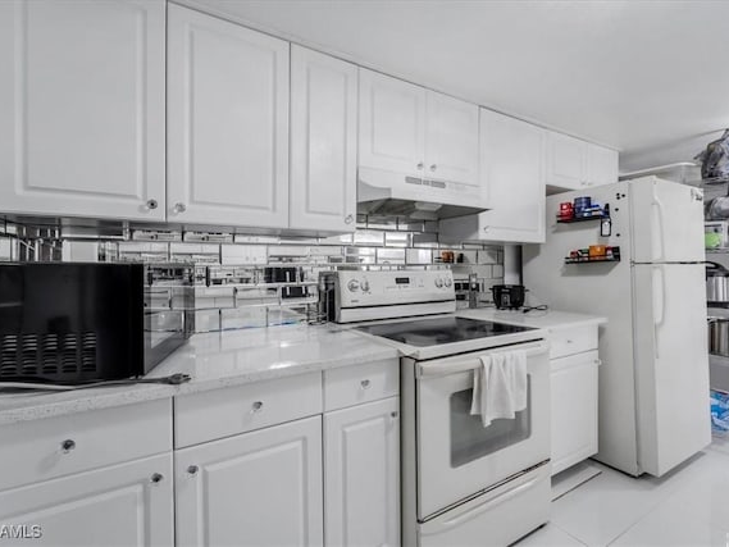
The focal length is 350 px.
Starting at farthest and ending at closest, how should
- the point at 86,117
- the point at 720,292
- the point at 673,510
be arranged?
1. the point at 720,292
2. the point at 673,510
3. the point at 86,117

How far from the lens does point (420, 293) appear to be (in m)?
2.16

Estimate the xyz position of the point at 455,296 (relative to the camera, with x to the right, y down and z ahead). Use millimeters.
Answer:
(621, 159, 2410)

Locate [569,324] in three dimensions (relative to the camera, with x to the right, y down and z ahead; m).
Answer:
(1.14, 0.29, 1.97)

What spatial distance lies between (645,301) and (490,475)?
1.38 meters

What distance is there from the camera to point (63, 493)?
2.89 ft

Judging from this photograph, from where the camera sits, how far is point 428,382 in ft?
4.45

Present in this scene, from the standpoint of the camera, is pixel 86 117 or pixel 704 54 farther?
pixel 704 54

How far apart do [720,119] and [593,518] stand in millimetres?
2631

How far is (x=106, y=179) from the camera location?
123cm

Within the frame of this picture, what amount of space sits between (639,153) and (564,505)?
282cm

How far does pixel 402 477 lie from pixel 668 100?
2576mm

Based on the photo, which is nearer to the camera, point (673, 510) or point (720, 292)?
point (673, 510)

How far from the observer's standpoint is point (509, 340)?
162 centimetres

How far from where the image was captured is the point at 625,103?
213 cm

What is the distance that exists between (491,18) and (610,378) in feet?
6.89

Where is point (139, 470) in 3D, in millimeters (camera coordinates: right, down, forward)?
(-618, 541, 961)

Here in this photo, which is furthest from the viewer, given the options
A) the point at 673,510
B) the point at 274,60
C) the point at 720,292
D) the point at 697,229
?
the point at 720,292

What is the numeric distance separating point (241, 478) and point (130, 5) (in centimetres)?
166

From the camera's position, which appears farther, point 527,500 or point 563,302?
point 563,302

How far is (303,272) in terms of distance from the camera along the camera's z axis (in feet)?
6.36

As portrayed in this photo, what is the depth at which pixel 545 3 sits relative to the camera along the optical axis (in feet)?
4.42

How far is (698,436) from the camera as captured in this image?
2.25 m
